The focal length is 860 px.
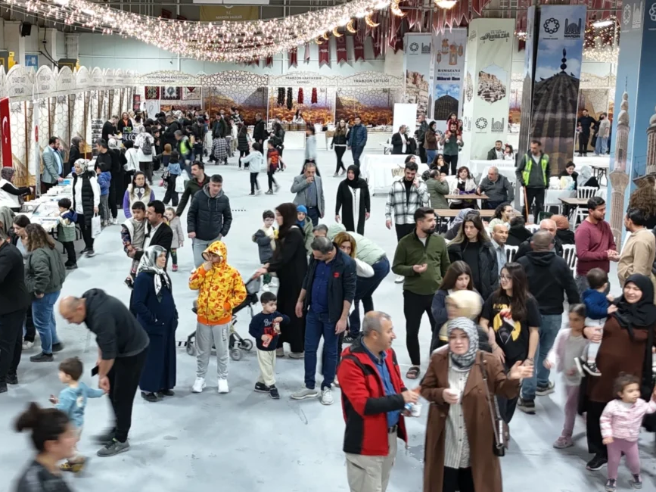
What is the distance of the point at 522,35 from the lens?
29717mm

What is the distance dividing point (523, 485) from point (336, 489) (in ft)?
3.96

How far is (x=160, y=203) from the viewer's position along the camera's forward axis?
8083 mm

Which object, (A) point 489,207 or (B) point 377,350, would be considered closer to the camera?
(B) point 377,350

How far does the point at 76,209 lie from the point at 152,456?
21.2 feet

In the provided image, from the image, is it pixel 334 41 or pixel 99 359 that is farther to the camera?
pixel 334 41

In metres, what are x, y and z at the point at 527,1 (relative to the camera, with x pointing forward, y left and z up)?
(19.04, -4.36, 5.34)

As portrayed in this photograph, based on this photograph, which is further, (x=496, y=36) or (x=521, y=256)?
(x=496, y=36)

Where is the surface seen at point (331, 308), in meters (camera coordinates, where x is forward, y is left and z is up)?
(6.66, -0.03, -0.48)

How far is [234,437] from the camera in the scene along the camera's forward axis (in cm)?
629

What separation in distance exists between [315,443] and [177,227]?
463 cm

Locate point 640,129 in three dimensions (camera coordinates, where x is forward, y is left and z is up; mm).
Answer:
(12322, -4388, 1633)

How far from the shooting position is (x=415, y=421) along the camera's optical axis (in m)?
6.68

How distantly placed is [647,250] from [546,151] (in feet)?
28.6

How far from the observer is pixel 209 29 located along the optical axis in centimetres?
2854

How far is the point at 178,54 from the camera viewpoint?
117 feet

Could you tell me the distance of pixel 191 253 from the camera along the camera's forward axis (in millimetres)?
12717

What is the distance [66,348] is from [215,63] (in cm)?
2991

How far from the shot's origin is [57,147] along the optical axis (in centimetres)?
1575

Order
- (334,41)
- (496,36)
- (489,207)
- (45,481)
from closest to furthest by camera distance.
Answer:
(45,481) → (489,207) → (496,36) → (334,41)

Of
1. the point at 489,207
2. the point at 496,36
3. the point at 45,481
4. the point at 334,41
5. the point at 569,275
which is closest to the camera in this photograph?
the point at 45,481

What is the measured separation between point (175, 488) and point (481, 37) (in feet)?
51.8

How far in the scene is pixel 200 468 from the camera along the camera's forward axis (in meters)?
5.77
